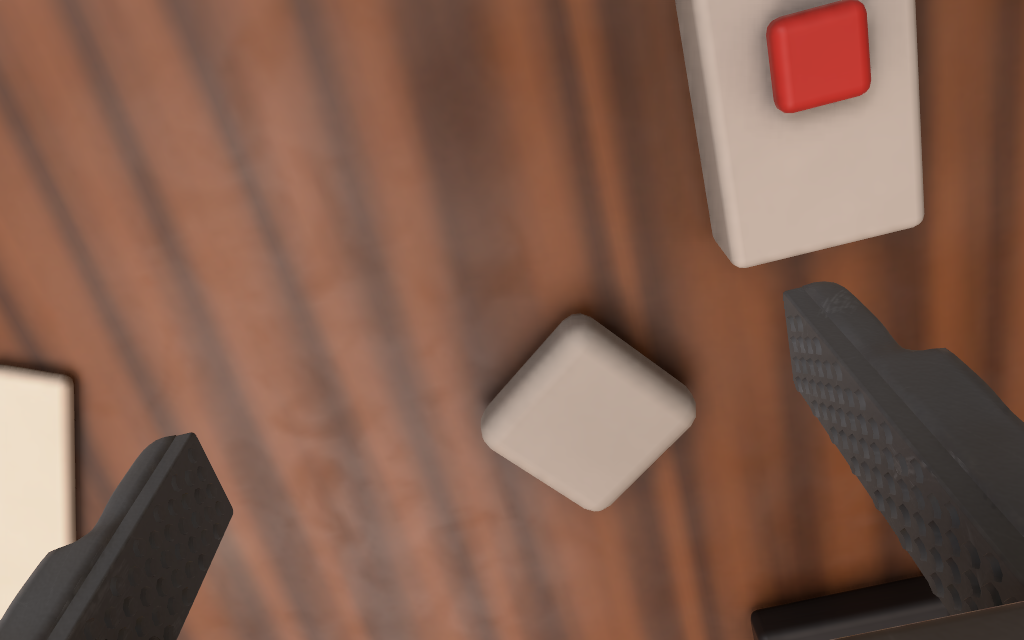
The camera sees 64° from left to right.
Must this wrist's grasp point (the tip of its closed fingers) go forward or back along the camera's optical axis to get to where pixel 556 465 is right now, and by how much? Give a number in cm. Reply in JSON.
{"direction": "forward", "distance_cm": 13.9}

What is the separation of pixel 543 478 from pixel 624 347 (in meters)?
0.057

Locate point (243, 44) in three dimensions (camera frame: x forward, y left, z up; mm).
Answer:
(251, 83, 85)

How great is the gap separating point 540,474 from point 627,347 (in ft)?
0.184

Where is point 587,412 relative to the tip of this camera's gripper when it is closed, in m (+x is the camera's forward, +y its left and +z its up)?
(0.130, -0.030, -0.016)

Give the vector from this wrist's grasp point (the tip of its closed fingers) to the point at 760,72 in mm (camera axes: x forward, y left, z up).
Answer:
(75, -73, 86)

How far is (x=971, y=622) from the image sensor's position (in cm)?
6.1

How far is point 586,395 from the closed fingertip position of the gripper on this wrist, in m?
0.131

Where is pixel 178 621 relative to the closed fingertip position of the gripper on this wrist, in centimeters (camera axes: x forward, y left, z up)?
(-1.9, 5.1, -3.3)

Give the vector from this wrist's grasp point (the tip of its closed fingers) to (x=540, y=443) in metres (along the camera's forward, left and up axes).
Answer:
(0.135, -0.014, -0.027)

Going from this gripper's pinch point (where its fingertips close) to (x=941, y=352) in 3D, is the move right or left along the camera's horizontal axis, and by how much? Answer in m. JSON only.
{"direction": "right", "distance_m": 0.064}

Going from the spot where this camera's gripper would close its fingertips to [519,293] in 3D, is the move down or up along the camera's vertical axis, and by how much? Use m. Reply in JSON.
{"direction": "up", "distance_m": 0.026}

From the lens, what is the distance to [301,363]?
0.977ft

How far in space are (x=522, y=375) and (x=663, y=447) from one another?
57 mm

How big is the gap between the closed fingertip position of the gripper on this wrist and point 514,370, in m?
0.147

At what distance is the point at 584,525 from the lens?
33.2 cm

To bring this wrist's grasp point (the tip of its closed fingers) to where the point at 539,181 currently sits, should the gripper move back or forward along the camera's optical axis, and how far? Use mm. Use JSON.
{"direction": "forward", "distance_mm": 117}

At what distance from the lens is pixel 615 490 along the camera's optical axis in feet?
0.980

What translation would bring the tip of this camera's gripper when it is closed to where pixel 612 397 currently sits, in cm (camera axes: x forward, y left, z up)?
(12.8, -3.8, -1.0)

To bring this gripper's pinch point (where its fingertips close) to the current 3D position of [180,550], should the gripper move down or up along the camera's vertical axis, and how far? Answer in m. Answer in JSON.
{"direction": "down", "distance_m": 0.023}
